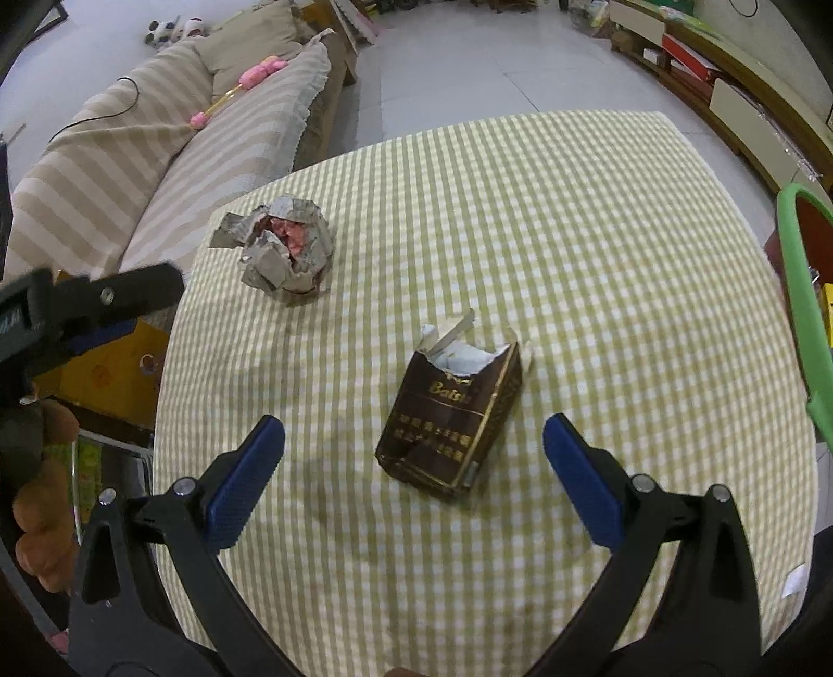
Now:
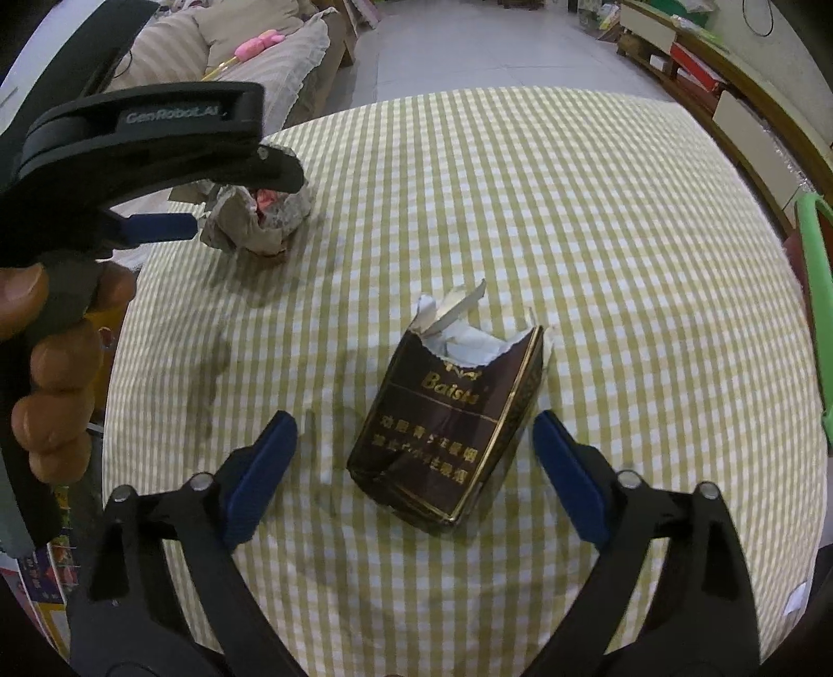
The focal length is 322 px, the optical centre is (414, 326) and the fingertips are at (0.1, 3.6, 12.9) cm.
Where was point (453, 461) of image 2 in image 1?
[453, 446]
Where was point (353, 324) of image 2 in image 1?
[375, 345]
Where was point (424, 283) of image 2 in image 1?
[429, 311]
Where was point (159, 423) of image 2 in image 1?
[207, 434]
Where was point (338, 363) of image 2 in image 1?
[365, 377]
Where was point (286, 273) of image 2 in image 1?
[317, 305]
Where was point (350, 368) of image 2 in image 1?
[374, 381]
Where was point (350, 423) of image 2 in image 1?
[377, 423]
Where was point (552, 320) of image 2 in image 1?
[534, 334]
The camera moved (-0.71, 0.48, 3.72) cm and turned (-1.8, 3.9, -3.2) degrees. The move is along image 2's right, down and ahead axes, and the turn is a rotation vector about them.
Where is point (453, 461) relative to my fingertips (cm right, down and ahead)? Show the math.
Same point in image 1: (453, 446)
Lens distortion: small
Without the rotation = (453, 446) rotated by (1.8, -3.9, 3.2) degrees = (424, 435)
Parallax in x = 424 − 453 = -29 px
Pixels from centre = 424 − 414 = 10 px
Depth = (focal length × move right − pixels from centre × move ahead) / parallax = (322 × (-0.71) − 10 × 3.72) / (-29) = (-228.62 − 37.2) / (-29) = -265.82 / (-29) = 9.2 cm
Right of the camera ≈ 1.2 cm
Down from the camera ≈ 4.1 cm
Offset = (right, down, depth) − fingertips = (1.2, 4.1, 9.2) − (0.1, 3.6, 12.9) = (1.1, 0.5, -3.7) cm
Is that point where the fingertips would close? maybe
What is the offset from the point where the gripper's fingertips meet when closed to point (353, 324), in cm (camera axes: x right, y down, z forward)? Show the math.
Same point in image 1: (375, 345)
Lens distortion: small
Without the rotation = (375, 345) rotated by (1.8, -3.9, 3.2) degrees = (352, 332)
Parallax in y = 332 − 324 = 8 px, too small to triangulate
Estimated depth ≈ 14.3 cm
Right of the camera = (x − centre x) × depth / focal length = (353 − 414) × 14.3 / 322 = -2.7 cm
Down from the camera = (y − centre y) × depth / focal length = (324 − 326) × 14.3 / 322 = -0.1 cm
Offset = (right, down, depth) − fingertips = (-2.7, -0.1, 14.3) − (0.1, 3.6, 12.9) = (-2.8, -3.7, 1.4) cm
Is that point where the fingertips would close? no
